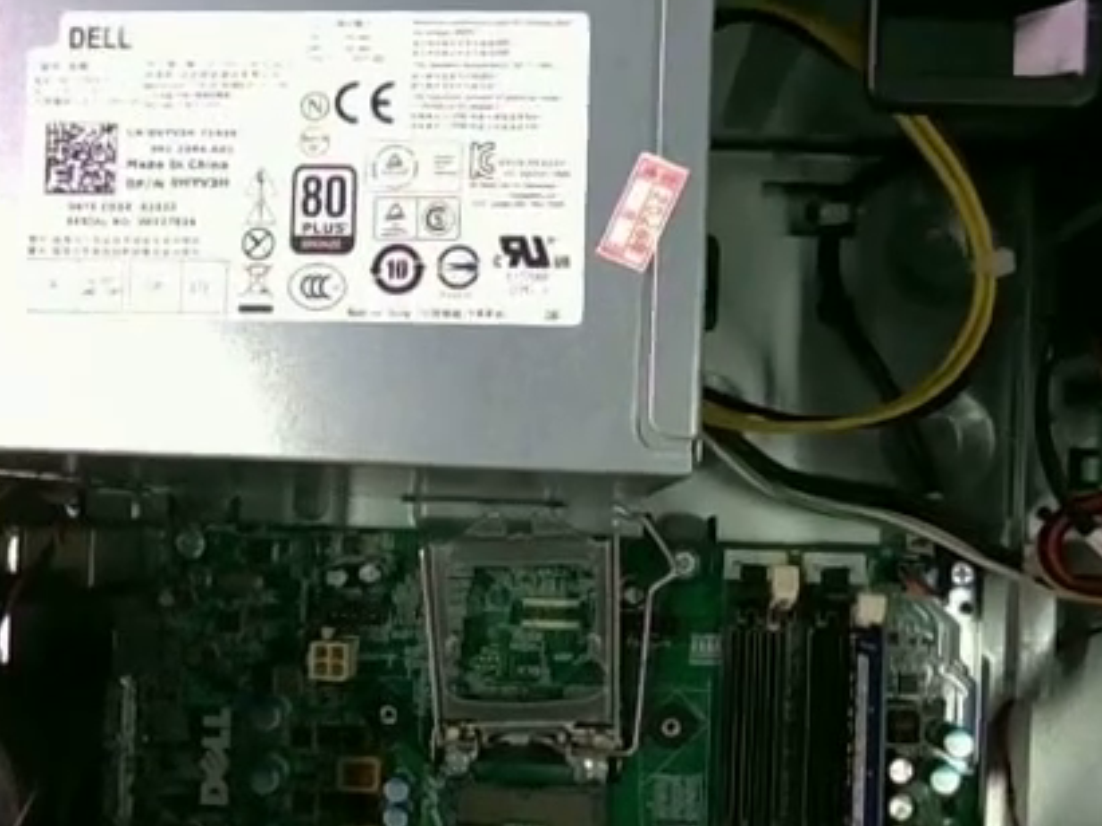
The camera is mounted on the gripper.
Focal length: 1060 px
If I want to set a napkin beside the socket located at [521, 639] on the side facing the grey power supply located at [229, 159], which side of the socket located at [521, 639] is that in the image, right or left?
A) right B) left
B)
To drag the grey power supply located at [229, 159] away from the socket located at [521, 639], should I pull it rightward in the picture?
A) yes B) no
B)
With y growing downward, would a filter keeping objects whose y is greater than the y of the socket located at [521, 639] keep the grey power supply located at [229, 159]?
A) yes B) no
B)
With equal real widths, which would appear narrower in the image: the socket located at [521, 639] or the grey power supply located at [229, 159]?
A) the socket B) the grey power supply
A)
